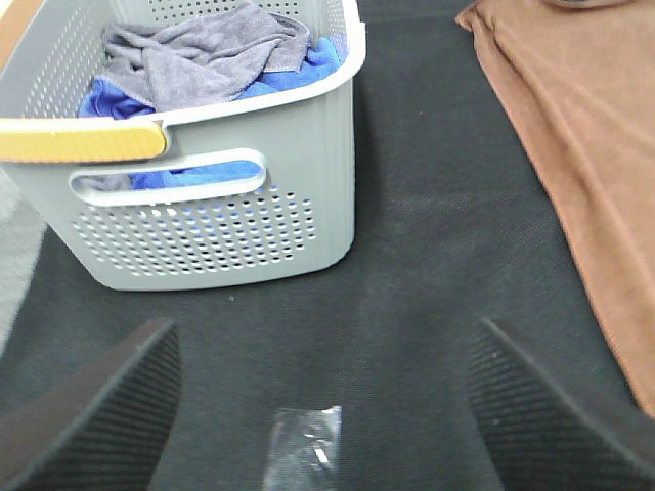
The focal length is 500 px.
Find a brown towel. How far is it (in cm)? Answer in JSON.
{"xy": [569, 72], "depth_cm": 57.9}
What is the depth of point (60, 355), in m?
0.40
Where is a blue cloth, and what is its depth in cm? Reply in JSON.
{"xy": [105, 99], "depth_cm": 50.1}
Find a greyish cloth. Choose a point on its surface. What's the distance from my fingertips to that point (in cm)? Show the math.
Where the fingertips would meet: pixel (325, 355), depth ≈ 12.1 cm
Greyish cloth: pixel (199, 61), depth ≈ 57.1 cm
Ahead = object depth − fingertip depth = 57.1 − 12.1 = 45.0 cm
Right of the fingertips ≈ -14.2 cm
Down from the fingertips ≈ -21.3 cm
Distance = √(ahead² + right² + down²) = √(45.0² + (-14.2)² + (-21.3)²) = 51.8 cm
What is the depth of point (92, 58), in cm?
51.2
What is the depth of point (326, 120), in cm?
30.7
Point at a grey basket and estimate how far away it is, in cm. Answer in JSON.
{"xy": [282, 225], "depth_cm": 37.1}
